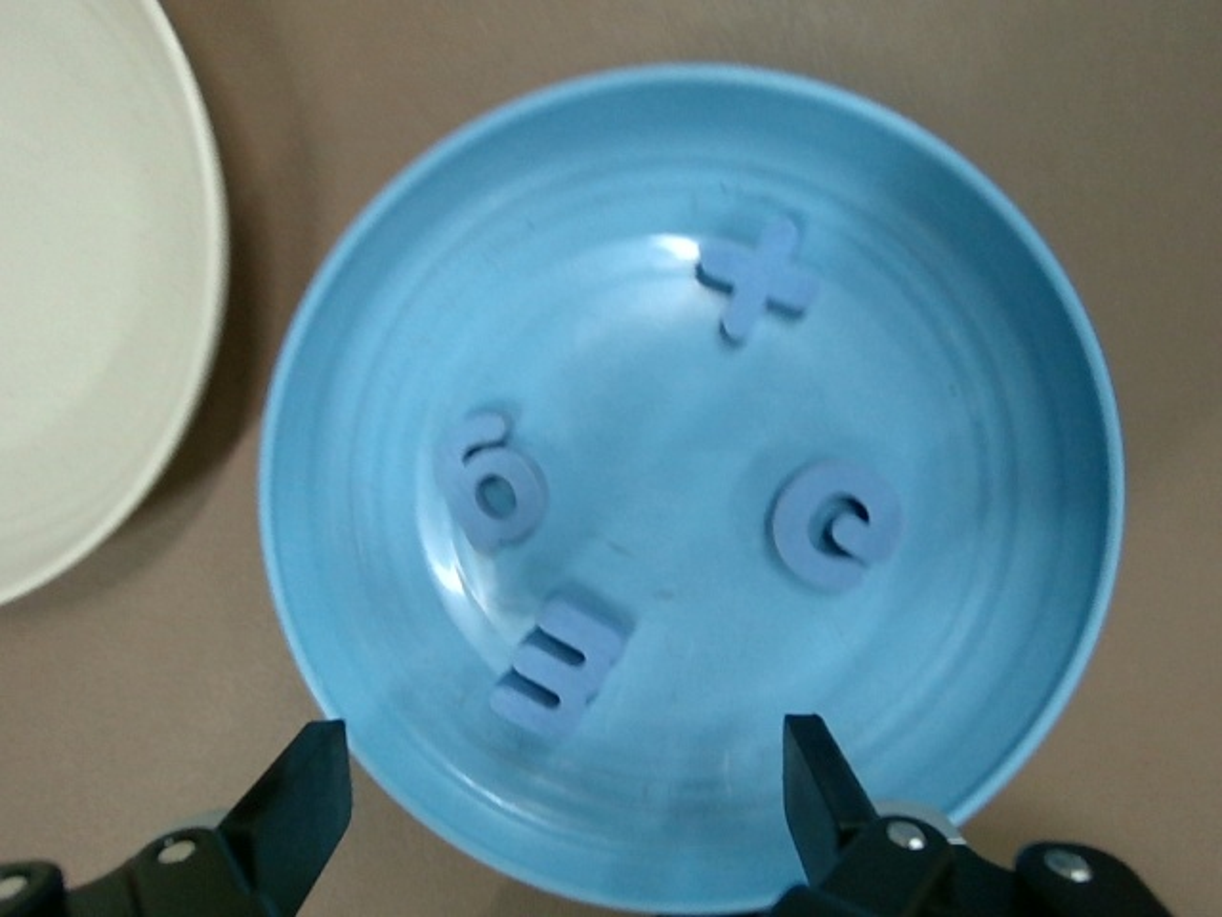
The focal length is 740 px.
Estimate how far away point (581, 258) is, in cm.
18.6
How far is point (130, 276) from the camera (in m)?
0.196
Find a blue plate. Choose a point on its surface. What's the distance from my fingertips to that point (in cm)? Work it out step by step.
Where the fingertips would meet: at (566, 730), depth: about 16.4 cm
Blue plate: at (520, 285), depth: about 18.7 cm
Forward = object depth - fingertip depth = 18.7 - 16.4 = 2.3 cm
Right of the fingertips: about -1.3 cm
Down from the fingertips: about -10.4 cm
Total distance = sqrt(forward^2 + right^2 + down^2) = sqrt(2.3^2 + (-1.3)^2 + (-10.4)^2) = 10.7 cm
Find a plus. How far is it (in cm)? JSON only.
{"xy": [760, 277], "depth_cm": 18.0}
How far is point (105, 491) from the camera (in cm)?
18.7
